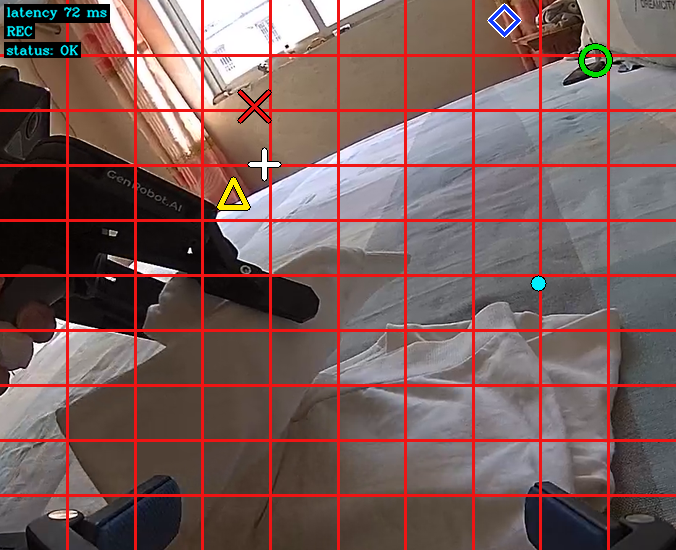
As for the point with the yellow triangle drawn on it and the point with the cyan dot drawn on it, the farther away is the point with the yellow triangle drawn on it.
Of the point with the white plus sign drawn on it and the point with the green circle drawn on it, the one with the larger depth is the point with the white plus sign drawn on it.
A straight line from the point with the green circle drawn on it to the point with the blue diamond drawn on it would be 1.29 metres long.
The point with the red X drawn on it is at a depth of 2.78 metres.
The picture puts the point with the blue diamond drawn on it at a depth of 2.29 metres.
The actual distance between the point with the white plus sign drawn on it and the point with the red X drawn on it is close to 0.33 metres.
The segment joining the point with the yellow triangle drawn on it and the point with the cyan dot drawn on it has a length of 2.50 metres.
